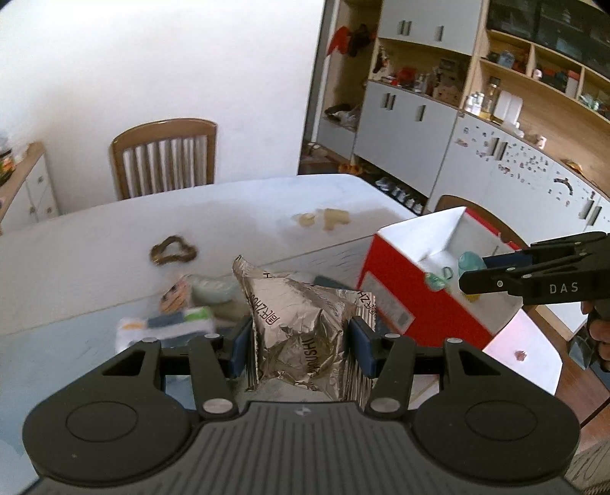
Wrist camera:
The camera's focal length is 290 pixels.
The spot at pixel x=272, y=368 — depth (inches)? 5.0 inches.
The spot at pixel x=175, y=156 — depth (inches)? 44.2 inches.
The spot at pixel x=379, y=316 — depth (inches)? 16.0 inches.
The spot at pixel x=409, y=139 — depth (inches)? 86.6 inches.
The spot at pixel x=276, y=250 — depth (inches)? 19.5 inches.
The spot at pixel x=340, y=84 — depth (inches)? 113.0 inches.
